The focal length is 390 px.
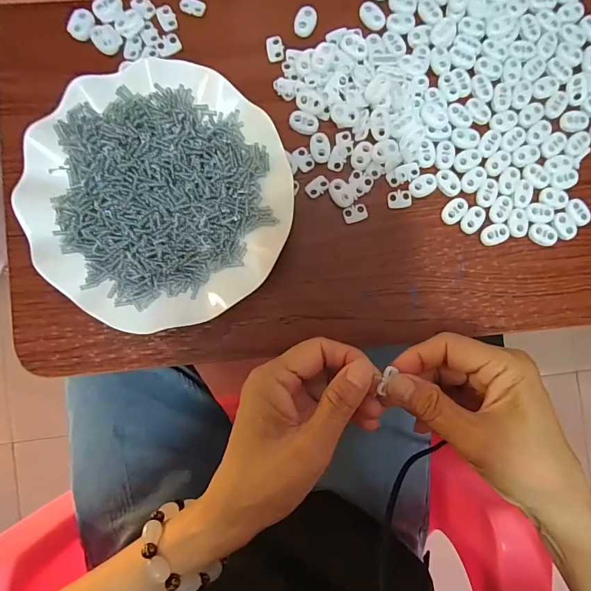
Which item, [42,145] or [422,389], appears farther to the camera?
[42,145]

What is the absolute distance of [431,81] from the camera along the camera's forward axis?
32.5cm

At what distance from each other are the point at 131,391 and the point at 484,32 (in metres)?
0.461

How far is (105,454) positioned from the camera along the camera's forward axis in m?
0.396

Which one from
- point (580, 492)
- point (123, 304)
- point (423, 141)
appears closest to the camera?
point (580, 492)

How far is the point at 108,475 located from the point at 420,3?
509 millimetres

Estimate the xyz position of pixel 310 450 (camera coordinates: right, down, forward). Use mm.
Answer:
(8, 80, 191)

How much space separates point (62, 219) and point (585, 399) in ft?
3.173

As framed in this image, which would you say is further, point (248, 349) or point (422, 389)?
point (248, 349)

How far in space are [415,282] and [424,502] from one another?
27.3 centimetres

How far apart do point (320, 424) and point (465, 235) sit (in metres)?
0.199

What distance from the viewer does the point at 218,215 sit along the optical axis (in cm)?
29.9

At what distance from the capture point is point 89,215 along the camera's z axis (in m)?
0.297

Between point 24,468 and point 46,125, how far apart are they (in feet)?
2.576

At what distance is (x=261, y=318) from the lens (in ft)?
0.992

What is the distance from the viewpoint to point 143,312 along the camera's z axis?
28.4 cm

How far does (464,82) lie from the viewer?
0.321 meters

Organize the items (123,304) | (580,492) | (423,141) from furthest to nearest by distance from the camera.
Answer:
(423,141)
(123,304)
(580,492)

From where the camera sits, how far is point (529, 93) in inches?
12.56

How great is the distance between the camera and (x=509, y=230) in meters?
0.302

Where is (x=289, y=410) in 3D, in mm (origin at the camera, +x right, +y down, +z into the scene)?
(-3, 66, 212)

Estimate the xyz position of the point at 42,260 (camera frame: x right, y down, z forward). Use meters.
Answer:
(-0.173, -0.021, 0.285)
